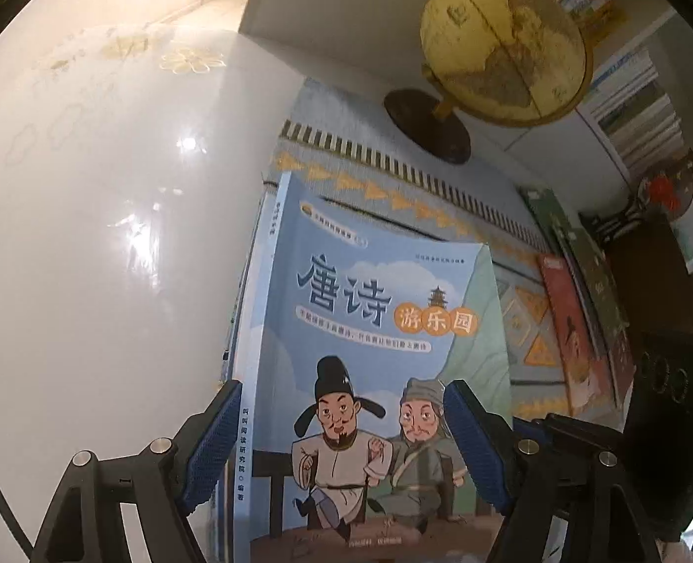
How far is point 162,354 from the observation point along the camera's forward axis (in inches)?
5.65

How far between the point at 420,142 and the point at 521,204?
20.8 centimetres

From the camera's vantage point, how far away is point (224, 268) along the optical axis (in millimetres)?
179

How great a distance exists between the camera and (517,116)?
0.260m

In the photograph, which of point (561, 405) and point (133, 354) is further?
point (561, 405)

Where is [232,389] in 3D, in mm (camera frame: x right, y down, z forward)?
(-42, 39, 102)

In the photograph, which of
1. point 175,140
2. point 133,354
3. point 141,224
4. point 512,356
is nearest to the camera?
point 133,354

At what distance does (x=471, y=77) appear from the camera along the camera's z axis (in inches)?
9.15

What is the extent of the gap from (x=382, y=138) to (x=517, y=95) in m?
0.154

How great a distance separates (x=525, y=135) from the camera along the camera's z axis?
0.452 m

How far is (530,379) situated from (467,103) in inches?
12.41

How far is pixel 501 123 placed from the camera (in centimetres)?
31.6

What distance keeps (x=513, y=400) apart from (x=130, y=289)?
322mm

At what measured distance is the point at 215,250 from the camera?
0.181 metres

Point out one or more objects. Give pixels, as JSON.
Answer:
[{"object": "globe", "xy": [507, 47]}, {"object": "glossy white wall", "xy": [76, 230]}, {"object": "blue book", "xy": [363, 369]}]

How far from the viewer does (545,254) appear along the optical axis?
1.209ft

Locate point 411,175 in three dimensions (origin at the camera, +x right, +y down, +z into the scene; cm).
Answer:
(6.8, -11.1, 30.1)

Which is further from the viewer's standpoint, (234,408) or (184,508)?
(234,408)
